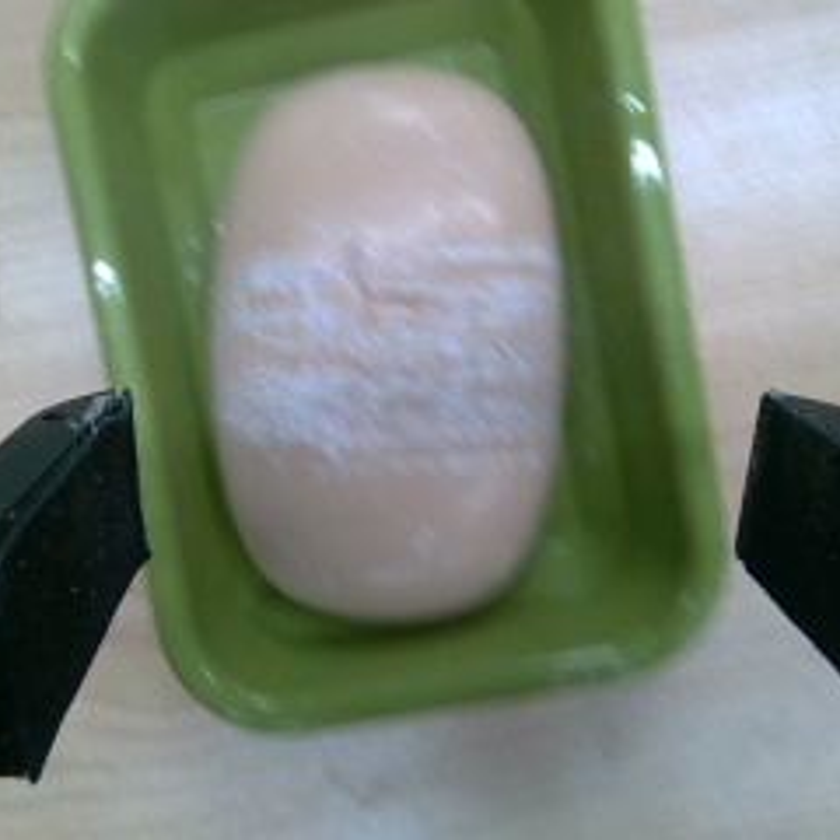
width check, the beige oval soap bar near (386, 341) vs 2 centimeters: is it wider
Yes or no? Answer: Yes.
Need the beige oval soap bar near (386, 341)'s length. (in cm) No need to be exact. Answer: Around 9 centimeters, longest side.
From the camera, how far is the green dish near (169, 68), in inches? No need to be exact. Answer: Approximately 5 inches.
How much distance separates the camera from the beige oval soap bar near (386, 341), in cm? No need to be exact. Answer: Roughly 12 centimeters.
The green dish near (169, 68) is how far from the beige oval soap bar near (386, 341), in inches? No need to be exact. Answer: That's roughly 3 inches.
